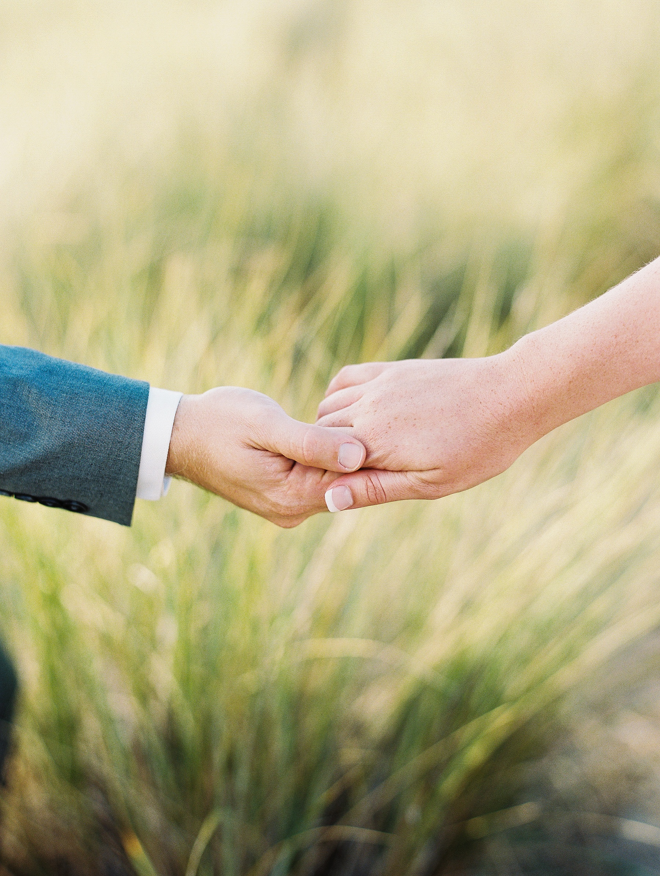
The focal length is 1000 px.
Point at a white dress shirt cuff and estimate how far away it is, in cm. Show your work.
Location: (157, 442)
Endpoints: (149, 498), (164, 389)
Span in pixels = √((164 − 149)² + (498 − 389)²) = 110 px
Physical span ≈ 6.8 cm
Distance from the camera = focal length × physical span / span in pixels = 1000 × 6.8 / 110 = 61.8 cm
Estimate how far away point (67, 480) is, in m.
0.60
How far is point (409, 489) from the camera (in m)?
0.64
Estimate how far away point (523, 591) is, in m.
0.77
